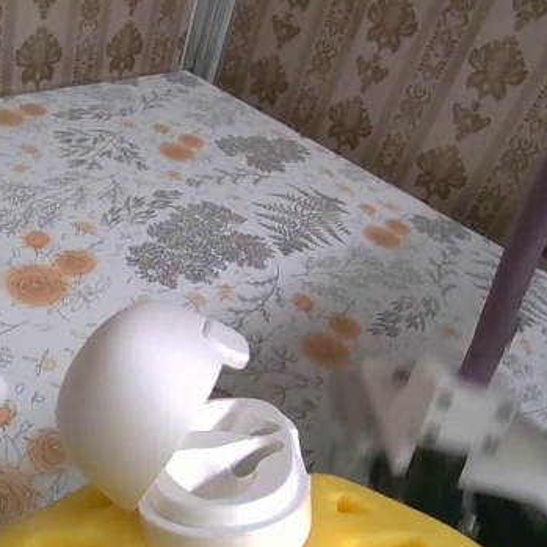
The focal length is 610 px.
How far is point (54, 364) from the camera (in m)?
0.386
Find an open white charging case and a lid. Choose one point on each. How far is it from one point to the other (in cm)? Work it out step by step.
Open white charging case: pixel (218, 513), depth ≈ 6.5 cm
Lid: pixel (129, 398), depth ≈ 6.7 cm
Gap across the image ≈ 1.5 cm
Depth gap = 6.7 - 6.5 = 0.2 cm
Straight-line distance = sqrt(gap across the image^2 + depth gap^2) = sqrt(1.5^2 + 0.2^2) = 1.5 cm
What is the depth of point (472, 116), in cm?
73.0
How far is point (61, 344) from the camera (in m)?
0.402
